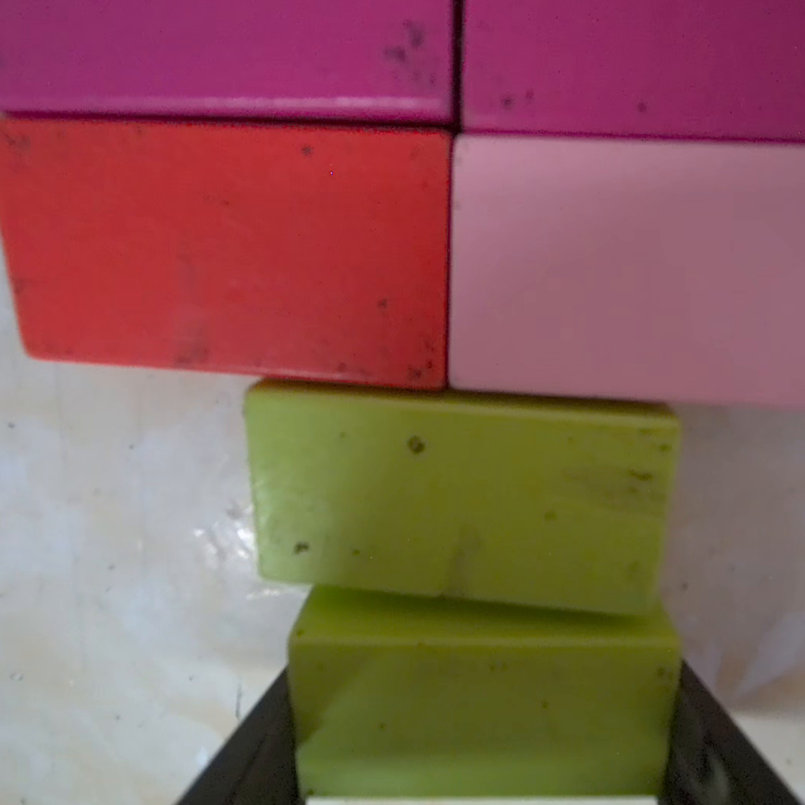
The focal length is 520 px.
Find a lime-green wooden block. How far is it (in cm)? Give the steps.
Position in the image: (500, 498)
Edges: (252, 480), (665, 511)
Apparent size = √((665 − 252)² + (511 − 480)²) = 414 px
Physical size ≈ 5.9 cm
Depth = focal length × physical size ÷ apparent size = 520 × 5.9 ÷ 414 = 7.4 cm
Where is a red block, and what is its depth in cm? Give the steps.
Position in the image: (218, 248)
Edges: (4, 247), (446, 259)
Apparent size = √((446 − 4)² + (259 − 247)²) = 442 px
Physical size ≈ 6.0 cm
Depth = focal length × physical size ÷ apparent size = 520 × 6.0 ÷ 442 = 7.1 cm
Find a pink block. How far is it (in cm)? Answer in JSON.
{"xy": [665, 270], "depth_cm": 6.3}
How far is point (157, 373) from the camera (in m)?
0.089
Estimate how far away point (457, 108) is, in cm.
6.2
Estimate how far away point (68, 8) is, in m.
0.061
